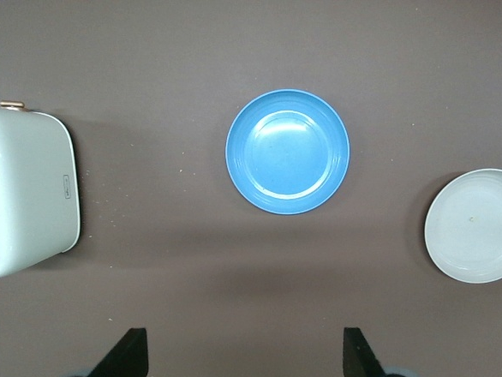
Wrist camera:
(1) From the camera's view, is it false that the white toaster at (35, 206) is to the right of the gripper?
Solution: yes
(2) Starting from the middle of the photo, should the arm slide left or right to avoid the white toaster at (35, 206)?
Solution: right
